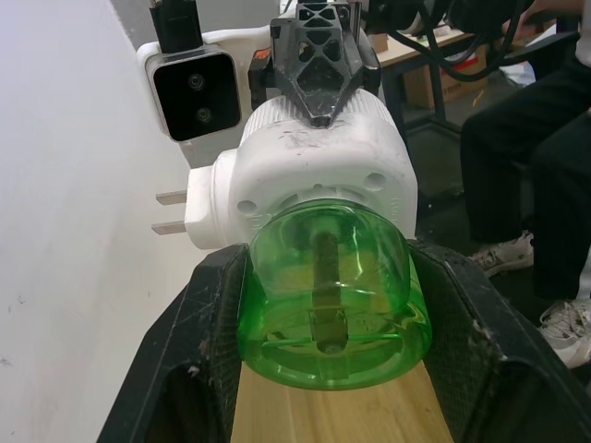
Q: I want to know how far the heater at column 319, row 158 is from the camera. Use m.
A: 0.095 m
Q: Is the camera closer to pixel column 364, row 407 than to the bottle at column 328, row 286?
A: no
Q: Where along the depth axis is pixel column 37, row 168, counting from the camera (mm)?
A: 269 mm
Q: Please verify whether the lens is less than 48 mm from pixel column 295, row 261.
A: no
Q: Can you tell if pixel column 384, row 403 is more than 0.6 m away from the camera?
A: no
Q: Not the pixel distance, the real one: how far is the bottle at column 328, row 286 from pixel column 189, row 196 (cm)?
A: 8.1 cm
